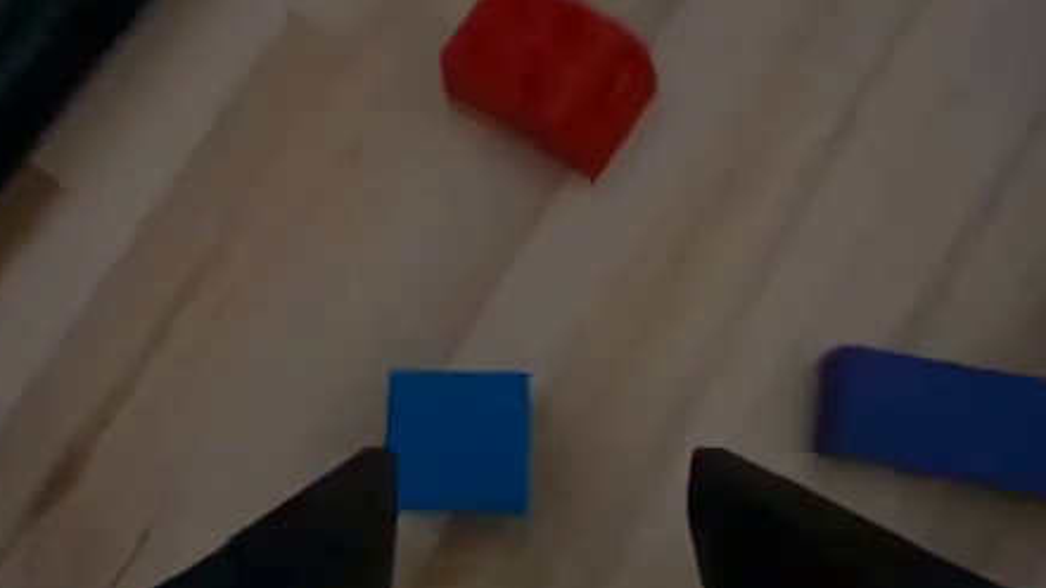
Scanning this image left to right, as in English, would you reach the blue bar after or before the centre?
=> after
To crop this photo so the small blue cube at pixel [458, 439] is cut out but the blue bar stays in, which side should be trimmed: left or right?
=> left
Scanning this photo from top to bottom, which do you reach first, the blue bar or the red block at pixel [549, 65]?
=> the red block
